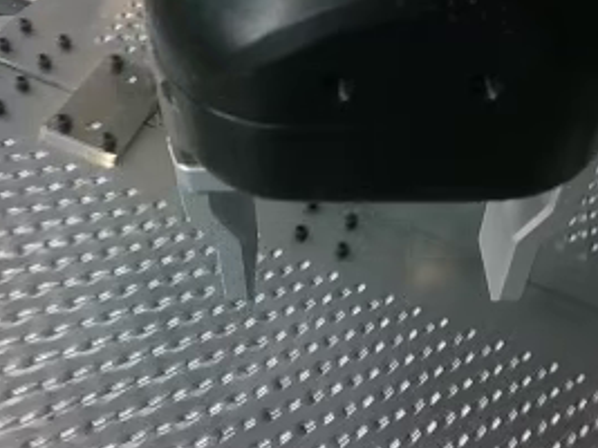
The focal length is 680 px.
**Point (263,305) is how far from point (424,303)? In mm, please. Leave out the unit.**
113

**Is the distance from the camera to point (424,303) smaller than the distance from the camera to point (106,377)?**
No

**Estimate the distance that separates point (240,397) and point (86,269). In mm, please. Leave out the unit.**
115

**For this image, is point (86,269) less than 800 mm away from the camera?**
Yes

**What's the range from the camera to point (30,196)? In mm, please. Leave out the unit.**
411

